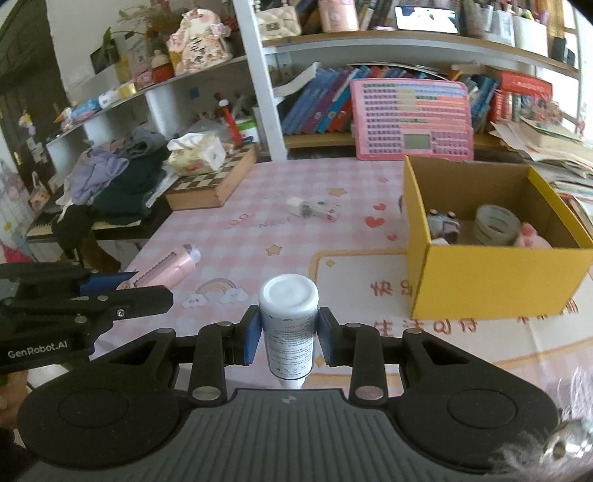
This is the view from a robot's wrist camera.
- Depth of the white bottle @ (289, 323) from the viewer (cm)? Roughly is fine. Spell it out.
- Twelve centimetres
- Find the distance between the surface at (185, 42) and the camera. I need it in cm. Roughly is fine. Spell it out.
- Fifty-four centimetres
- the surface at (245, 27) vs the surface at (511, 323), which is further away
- The surface at (245, 27)
